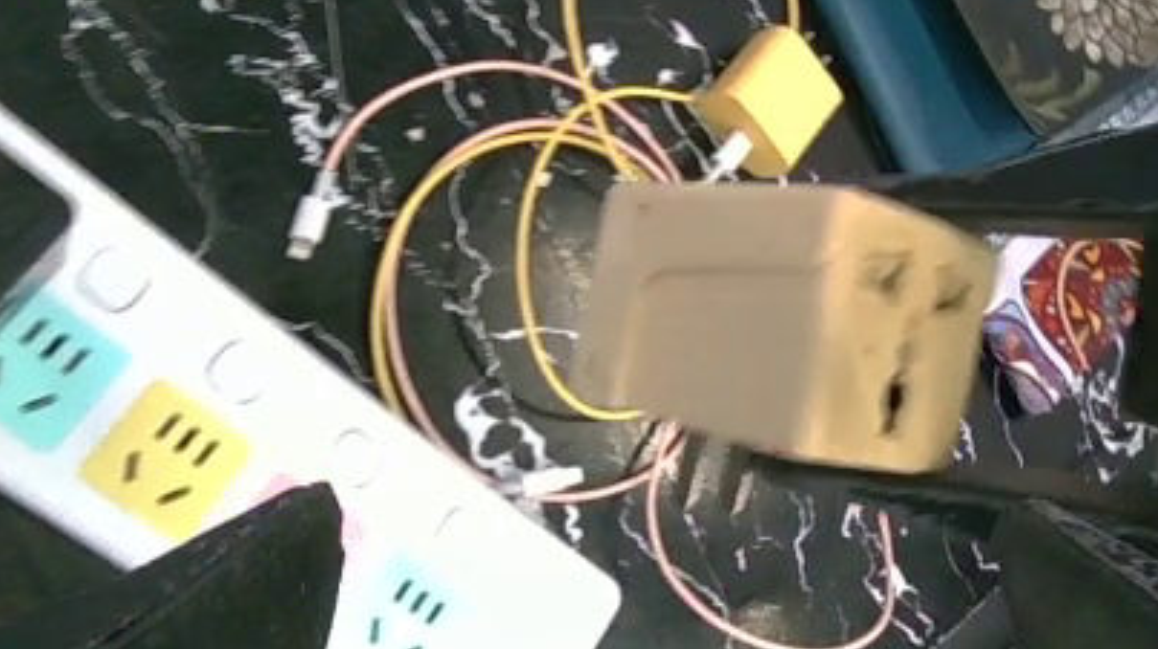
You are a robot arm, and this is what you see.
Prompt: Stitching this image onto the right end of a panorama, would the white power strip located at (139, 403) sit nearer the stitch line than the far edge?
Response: Yes.

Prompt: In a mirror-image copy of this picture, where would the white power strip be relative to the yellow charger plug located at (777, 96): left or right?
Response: Right.

